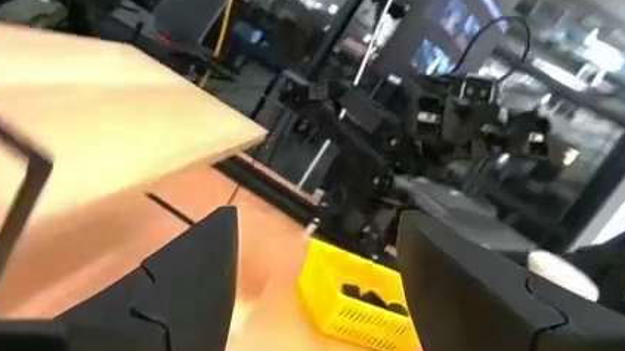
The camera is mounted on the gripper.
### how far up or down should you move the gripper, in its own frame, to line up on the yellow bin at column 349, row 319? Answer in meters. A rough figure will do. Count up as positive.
-0.30

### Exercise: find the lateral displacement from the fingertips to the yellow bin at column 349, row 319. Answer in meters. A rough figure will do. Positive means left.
-0.07

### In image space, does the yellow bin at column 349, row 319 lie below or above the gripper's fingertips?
below

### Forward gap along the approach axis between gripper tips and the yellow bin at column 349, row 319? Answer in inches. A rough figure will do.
13

